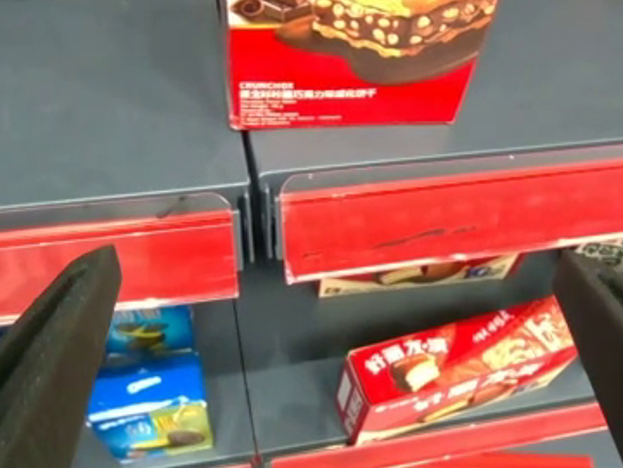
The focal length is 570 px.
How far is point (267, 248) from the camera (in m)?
0.25
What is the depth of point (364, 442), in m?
0.62
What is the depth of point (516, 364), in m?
0.57
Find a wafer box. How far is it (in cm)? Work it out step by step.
Pixel: (355, 44)
Endpoints: (227, 51), (480, 51)
Size in pixels = 480 - 227 = 253 px
Real size ≈ 9.9 cm
Depth = focal length · real size / size in pixels = 570 · 9.9 / 253 = 22.3 cm
